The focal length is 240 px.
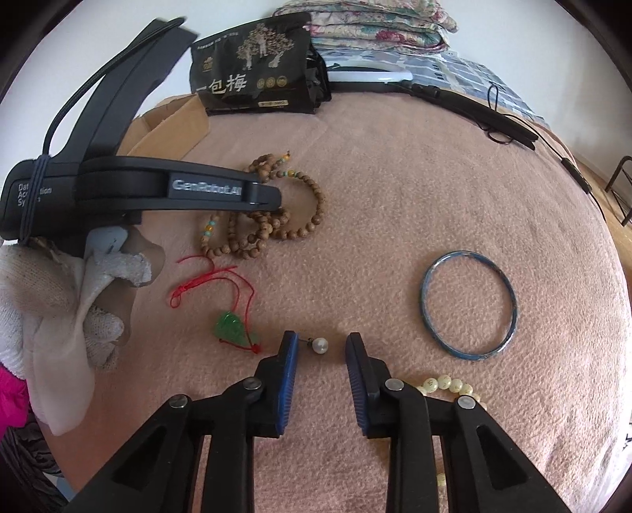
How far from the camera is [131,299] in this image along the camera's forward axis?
10.7 centimetres

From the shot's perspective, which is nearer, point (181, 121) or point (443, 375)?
point (443, 375)

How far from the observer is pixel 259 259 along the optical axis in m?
0.157

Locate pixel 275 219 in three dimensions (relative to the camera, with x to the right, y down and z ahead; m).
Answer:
(-0.029, -0.038, 0.163)

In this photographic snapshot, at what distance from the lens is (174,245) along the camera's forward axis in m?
0.174

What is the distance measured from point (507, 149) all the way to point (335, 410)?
343 mm

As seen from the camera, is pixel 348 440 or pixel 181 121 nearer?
pixel 348 440

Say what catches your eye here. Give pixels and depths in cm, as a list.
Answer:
- small white pearl stud earring [320,345]: 12.2 cm

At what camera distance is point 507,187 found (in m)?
0.172

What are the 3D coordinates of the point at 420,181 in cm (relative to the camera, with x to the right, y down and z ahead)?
(8.5, -7.7, 18.0)

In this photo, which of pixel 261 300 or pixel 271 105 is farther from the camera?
pixel 271 105

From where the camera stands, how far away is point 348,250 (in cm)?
15.2

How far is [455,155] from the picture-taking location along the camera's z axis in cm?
20.0

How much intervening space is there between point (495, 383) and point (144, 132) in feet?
1.805

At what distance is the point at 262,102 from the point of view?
275 mm

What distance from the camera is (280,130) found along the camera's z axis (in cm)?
25.1

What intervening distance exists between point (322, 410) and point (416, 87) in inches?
16.78

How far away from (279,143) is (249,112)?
13.9 centimetres
